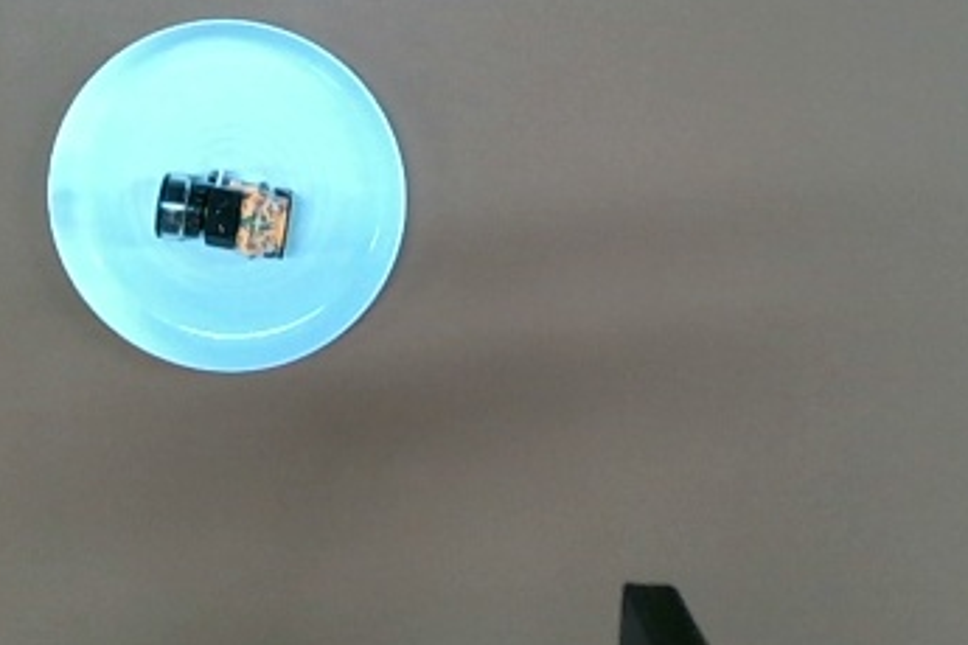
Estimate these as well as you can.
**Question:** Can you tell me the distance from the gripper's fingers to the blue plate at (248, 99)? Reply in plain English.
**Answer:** The gap between the jaw tips and the blue plate is about 42.3 cm.

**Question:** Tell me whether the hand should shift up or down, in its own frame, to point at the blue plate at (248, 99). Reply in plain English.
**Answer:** For pointing at the blue plate at (248, 99), the required vertical shift in the gripper's own frame is up.

